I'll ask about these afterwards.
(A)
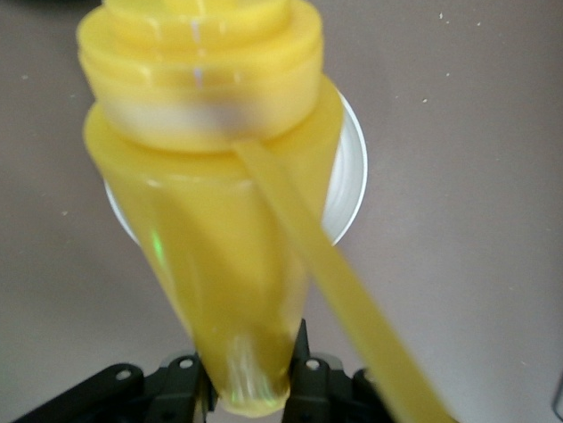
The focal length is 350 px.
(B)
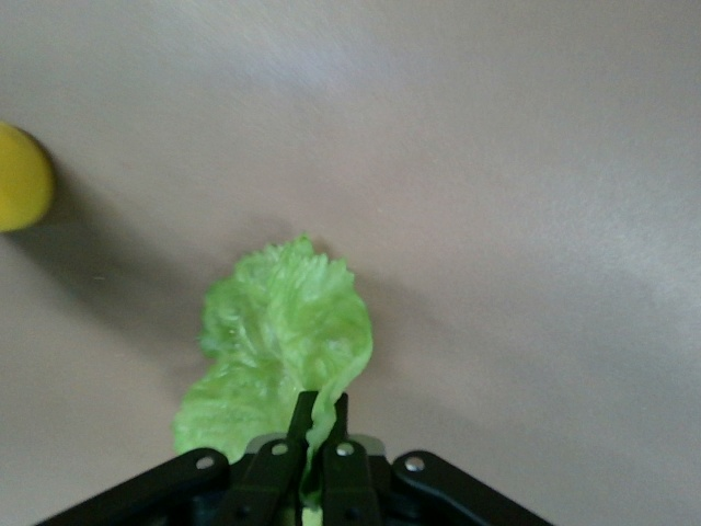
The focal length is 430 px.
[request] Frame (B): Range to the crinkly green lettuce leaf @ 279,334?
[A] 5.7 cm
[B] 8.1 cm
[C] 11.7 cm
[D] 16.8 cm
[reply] D
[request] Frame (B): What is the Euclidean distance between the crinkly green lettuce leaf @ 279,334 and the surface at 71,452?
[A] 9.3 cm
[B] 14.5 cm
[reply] B
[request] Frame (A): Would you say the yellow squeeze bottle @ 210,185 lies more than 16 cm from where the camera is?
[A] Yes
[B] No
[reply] B
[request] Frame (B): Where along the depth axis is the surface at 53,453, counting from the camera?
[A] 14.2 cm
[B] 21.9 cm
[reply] B
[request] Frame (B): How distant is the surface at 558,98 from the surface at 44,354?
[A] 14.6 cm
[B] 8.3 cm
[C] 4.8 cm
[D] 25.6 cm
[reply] D
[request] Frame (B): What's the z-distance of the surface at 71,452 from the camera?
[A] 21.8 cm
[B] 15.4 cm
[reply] A
